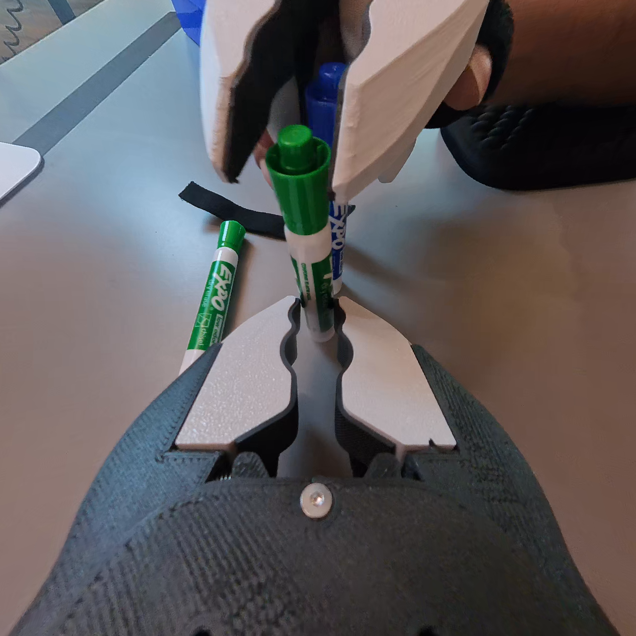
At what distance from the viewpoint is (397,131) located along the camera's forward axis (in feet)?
0.205

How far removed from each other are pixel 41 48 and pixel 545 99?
63.1 centimetres

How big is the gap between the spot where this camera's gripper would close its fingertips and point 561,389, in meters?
0.152

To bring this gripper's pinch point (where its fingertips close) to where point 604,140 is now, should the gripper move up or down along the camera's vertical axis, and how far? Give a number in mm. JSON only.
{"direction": "up", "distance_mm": 139}

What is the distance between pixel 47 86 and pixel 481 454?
555mm

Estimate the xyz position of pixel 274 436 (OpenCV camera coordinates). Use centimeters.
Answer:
(-1.1, 3.1, 7.0)

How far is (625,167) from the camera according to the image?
22.2 centimetres

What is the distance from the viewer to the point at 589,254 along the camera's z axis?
198mm

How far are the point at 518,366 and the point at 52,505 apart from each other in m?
0.268

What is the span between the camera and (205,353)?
0.090m

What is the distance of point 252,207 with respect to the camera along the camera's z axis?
0.228 meters

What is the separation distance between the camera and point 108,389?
0.532ft

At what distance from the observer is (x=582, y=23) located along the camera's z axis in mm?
166

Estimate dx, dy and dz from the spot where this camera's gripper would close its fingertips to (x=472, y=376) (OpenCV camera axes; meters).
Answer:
(0.093, 0.044, 0.017)

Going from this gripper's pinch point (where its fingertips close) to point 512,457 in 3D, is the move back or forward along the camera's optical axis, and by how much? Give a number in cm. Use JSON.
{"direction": "back", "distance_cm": 8.3}

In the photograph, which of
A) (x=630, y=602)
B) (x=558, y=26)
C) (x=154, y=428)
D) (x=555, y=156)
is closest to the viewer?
(x=154, y=428)

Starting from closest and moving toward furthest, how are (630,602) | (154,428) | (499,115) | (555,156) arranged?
(154,428)
(630,602)
(555,156)
(499,115)

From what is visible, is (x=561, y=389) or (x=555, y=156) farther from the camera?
(x=555, y=156)

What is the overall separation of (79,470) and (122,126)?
332 millimetres

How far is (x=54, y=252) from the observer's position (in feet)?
0.691

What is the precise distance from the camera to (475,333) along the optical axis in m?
0.173

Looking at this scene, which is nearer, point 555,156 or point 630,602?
point 630,602

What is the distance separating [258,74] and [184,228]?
0.177 meters

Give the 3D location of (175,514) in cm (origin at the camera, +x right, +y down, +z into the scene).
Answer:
(-2.5, 3.5, 4.8)

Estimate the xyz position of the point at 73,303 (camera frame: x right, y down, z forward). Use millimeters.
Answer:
(-173, -10, 190)

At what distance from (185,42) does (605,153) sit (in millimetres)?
515

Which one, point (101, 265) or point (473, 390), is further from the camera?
point (101, 265)
